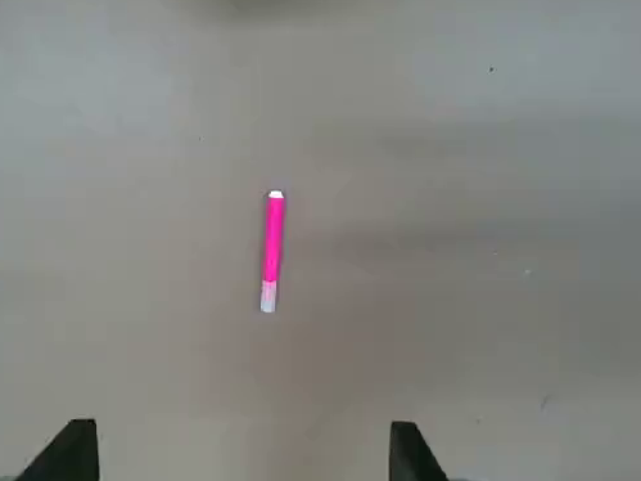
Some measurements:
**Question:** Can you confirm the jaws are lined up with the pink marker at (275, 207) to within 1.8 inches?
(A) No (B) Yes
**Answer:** A

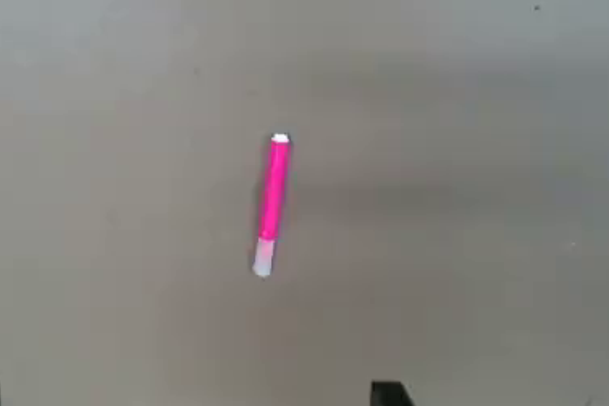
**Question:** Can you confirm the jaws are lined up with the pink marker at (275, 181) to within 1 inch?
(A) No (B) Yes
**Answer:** A

